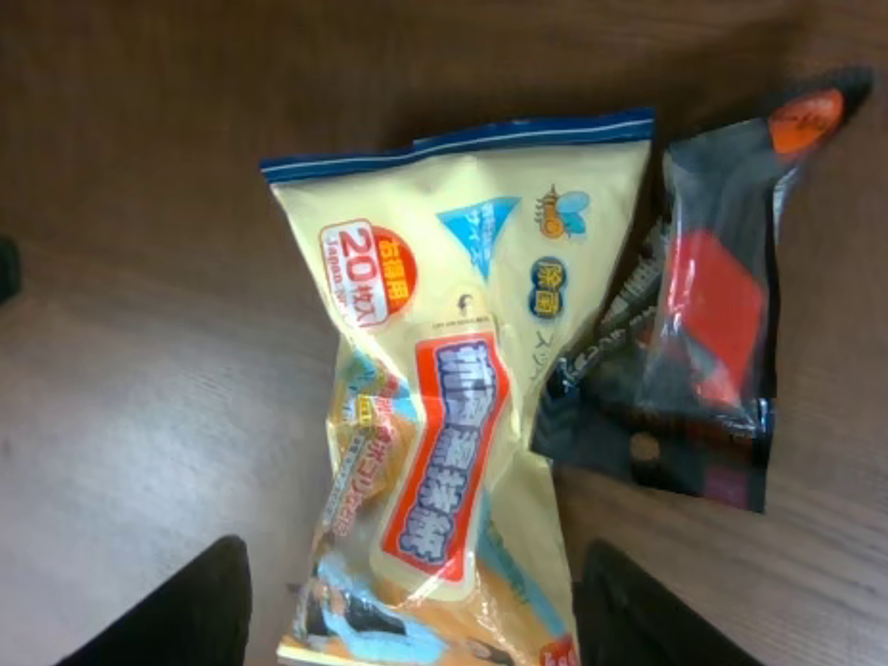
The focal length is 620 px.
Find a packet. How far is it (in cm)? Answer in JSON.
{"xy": [655, 404], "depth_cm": 20.5}
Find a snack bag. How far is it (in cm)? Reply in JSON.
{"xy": [460, 230], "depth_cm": 21.7}
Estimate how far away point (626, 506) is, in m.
0.237
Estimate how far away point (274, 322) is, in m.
0.289
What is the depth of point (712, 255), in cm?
18.1
